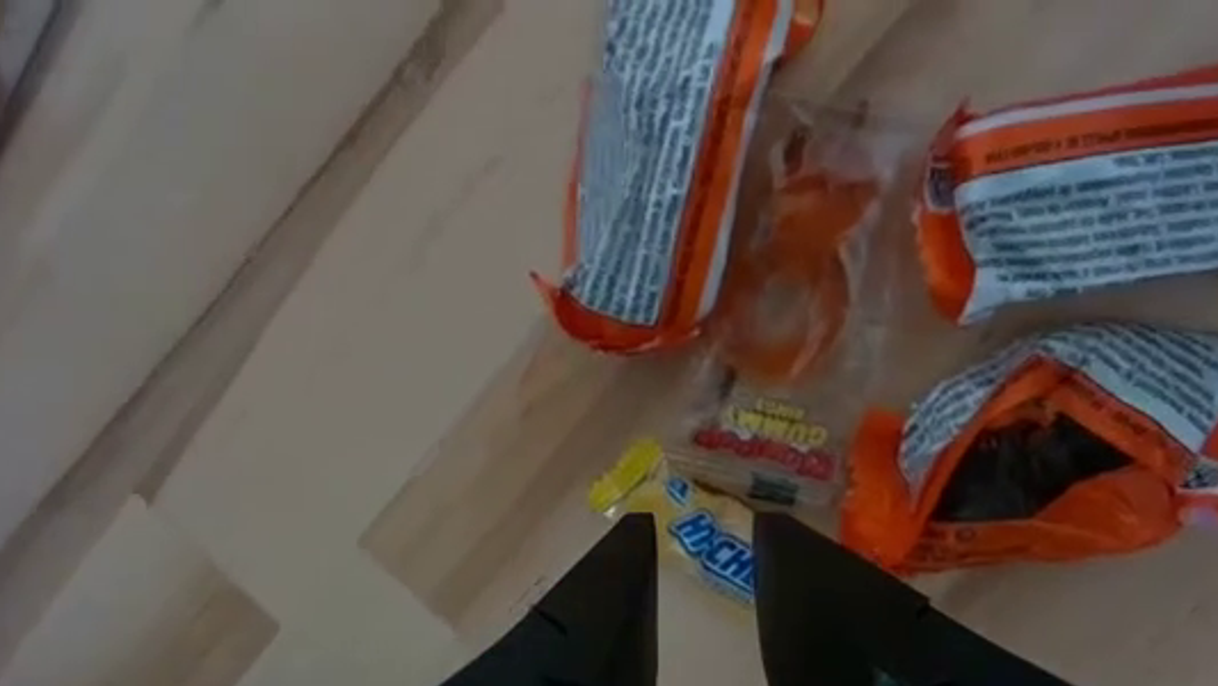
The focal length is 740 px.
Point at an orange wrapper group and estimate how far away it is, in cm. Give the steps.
Location: (1095, 442)
Endpoints: (1061, 331), (1080, 557)
Apparent size = sqrt((1080 - 1061)^2 + (557 - 331)^2) = 227 px
Actual size ≈ 3.7 cm
Depth = focal length * actual size / apparent size = 740 * 3.7 / 227 = 12.1 cm
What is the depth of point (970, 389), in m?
0.123
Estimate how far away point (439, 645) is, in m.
0.161
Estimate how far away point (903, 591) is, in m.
0.077
